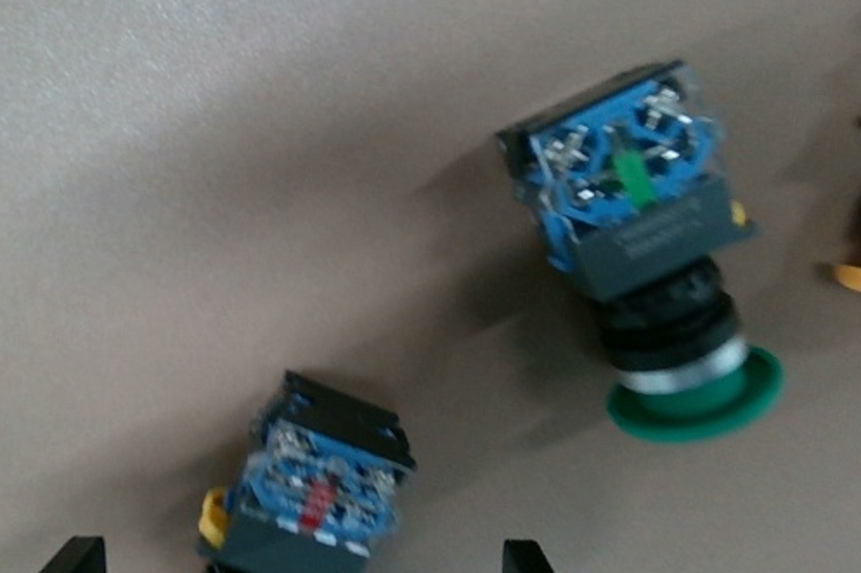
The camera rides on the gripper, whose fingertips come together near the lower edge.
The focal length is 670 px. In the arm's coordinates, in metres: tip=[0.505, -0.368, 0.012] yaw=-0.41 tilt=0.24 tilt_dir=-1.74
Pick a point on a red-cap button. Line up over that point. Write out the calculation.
Red-cap button: at (309, 509)
Going straight down, the gripper lands at: (306, 553)
Gap right in the picture ≈ 0.001 m
Gap up in the picture ≈ 0.019 m
Picture right, in the arm's axes = (cos(yaw), sin(yaw)) = (cos(-0.41), sin(-0.41)) = (0.917, -0.399)
Picture up, in the arm's axes = (-sin(yaw), cos(yaw)) = (0.399, 0.917)
Move = gap right × picture right + gap up × picture up = 0.001 × (0.917, -0.399) + 0.019 × (0.399, 0.917) = (0.008, 0.017) m
New position = tip + move = (0.505, -0.368) + (0.008, 0.017) = (0.513, -0.351) m
Distance to move = √(0.008² + 0.017²) = 0.019 m
Lined up to begin with (within 0.02 m)? 0.019 < 0.02, so yes
